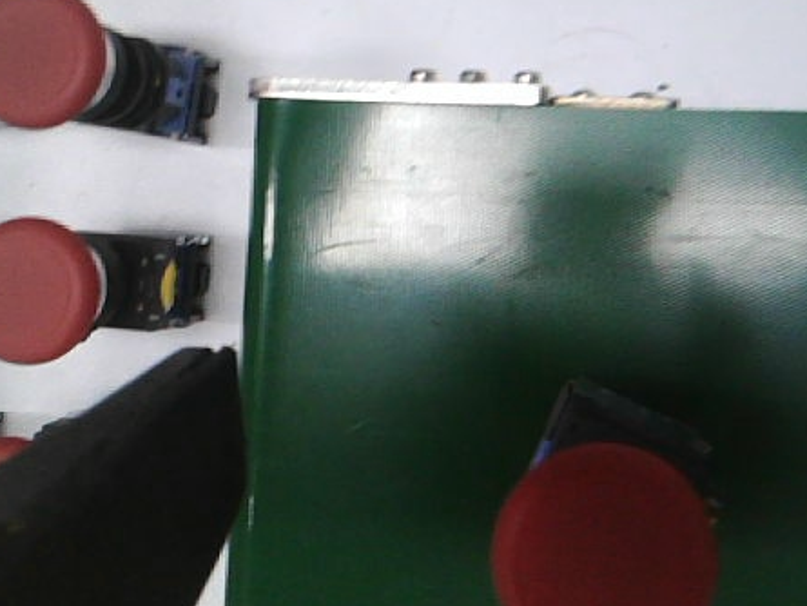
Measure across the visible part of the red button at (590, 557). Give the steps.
Actual size ≈ 3.7 cm
Edge pixels: (492, 557), (717, 557)
Apparent size = 717 − 492 = 225 px
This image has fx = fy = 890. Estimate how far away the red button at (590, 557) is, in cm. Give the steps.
Distance from the camera = focal length × actual size / apparent size = 890 × 3.7 / 225 = 14.6 cm
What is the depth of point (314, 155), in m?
0.230
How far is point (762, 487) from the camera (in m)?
0.218
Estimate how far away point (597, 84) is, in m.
0.294
